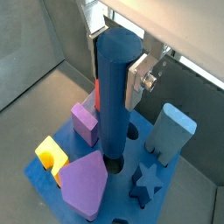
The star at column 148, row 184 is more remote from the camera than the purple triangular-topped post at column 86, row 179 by 0.054 m.
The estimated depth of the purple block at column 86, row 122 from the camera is 0.247 m.
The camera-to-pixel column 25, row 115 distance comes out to 0.358 m.
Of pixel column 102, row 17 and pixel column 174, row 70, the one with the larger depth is pixel column 174, row 70.
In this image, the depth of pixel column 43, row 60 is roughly 0.421 m.
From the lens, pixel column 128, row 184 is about 0.256 m away.
